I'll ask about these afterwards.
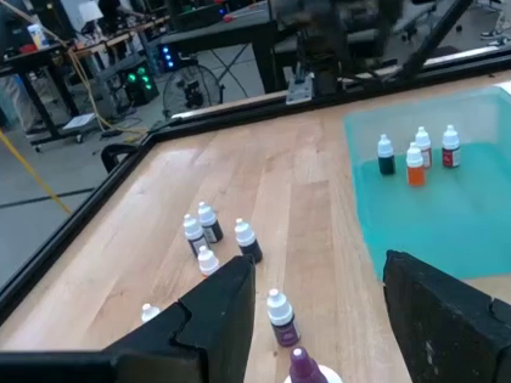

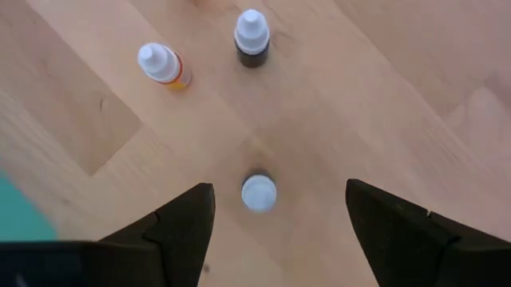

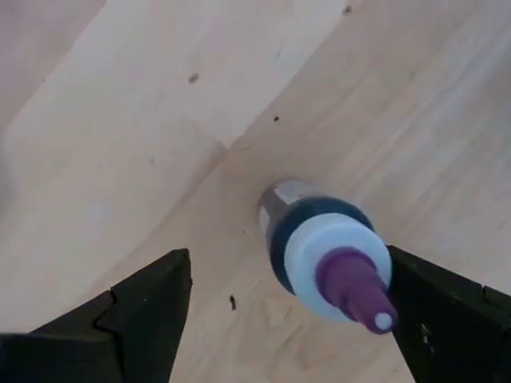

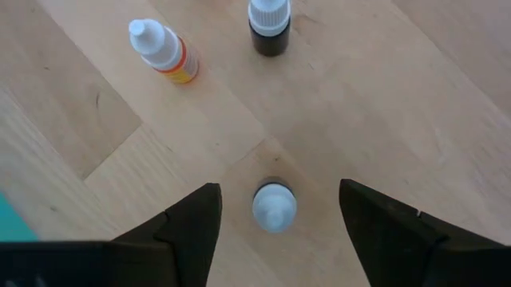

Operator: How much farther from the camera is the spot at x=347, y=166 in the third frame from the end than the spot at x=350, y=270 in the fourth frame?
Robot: 3.3 cm
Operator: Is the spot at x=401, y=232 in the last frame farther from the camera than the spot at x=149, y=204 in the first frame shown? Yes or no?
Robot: no
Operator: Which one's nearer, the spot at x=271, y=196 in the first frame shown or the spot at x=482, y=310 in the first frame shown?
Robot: the spot at x=482, y=310 in the first frame shown
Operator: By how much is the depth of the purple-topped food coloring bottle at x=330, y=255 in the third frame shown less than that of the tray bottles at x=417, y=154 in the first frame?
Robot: 32.4 cm
